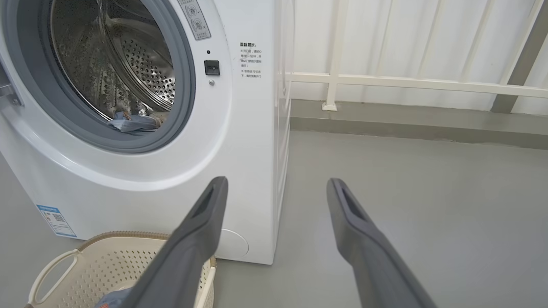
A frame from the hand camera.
(1) Checking: how far is pixel (177, 42) from my camera right now?
Solution: Roughly 34.2 centimetres.
(2) What depth would a depth sensor at the camera report for pixel (255, 226)?
Solution: Estimated at 49.9 centimetres.
(3) Can you tell how far pixel (266, 204) is from the camera?
Solution: Maybe 46.3 centimetres.
(4) I need to know: is pixel (274, 165) nearer the camera than pixel (438, 94) is?
Solution: yep
(5) how far is the white railing at (428, 82) from pixel (266, 204) in real life
Solution: Around 96.0 centimetres.
(6) What's the camera's distance to the white railing at (428, 82)?
Solution: Looks like 104.6 centimetres.
(7) Depth estimate for pixel (101, 110), please.
Solution: Its depth is about 50.3 centimetres.
(8) Depth to pixel (345, 119), please.
Solution: The depth is 110.6 centimetres.
